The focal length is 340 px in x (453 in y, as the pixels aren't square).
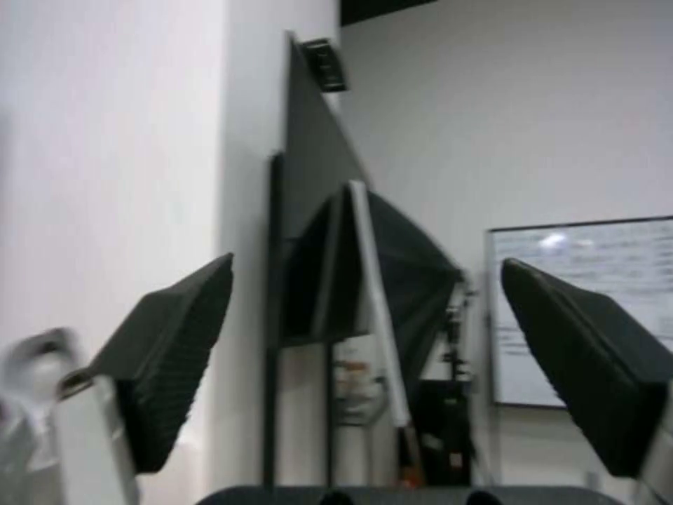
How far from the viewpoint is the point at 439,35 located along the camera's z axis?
257.4 centimetres

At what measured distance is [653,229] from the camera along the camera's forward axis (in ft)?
6.578

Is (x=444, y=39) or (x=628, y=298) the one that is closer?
(x=628, y=298)

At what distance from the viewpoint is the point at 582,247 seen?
2.094 metres

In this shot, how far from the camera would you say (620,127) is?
7.097 ft

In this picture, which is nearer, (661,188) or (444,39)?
(661,188)

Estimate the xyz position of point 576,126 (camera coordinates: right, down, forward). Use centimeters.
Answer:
(159.6, -62.6, 223.6)

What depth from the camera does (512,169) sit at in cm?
233.4

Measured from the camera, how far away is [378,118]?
267.7cm

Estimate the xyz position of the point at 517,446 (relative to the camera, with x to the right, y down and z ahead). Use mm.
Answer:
(1222, 991, 2274)

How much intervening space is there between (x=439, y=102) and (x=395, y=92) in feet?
1.116

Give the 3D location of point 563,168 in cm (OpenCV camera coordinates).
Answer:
(150.8, -41.6, 224.1)

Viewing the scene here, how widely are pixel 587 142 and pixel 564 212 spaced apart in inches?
14.93

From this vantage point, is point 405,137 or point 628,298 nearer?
point 628,298

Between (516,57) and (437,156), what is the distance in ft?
2.430

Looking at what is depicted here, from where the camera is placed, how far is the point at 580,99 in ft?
7.345

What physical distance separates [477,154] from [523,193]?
36.6 centimetres

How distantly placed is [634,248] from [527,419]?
3.386 feet

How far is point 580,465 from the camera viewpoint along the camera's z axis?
2171 mm

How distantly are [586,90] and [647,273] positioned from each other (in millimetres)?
950

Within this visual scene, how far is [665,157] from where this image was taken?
2.087 meters
